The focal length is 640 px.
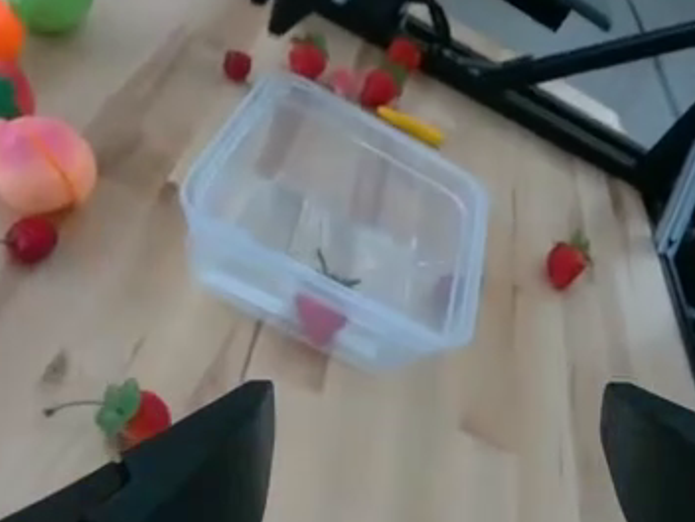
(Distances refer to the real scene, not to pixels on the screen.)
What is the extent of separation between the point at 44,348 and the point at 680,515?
296 mm

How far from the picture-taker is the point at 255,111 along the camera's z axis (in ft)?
1.310

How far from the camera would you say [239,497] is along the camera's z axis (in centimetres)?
8.6

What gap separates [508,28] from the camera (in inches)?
37.05

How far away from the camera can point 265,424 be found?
99 millimetres

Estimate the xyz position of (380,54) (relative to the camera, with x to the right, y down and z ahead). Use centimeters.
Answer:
(3.4, -21.1, 66.7)

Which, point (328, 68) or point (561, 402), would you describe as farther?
point (328, 68)

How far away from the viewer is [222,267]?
34.2 centimetres

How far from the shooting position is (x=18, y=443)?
10.85 inches

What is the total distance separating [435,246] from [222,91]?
0.667 feet

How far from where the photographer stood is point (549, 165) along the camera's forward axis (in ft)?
2.206

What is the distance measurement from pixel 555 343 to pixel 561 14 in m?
0.623

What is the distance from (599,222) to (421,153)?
28.1 centimetres

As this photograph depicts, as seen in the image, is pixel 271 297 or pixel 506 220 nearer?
pixel 271 297

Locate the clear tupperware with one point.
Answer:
(336, 222)

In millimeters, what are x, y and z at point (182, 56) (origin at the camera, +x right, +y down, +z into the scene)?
(-128, -159, 515)

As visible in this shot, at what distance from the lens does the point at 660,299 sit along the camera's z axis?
590 mm
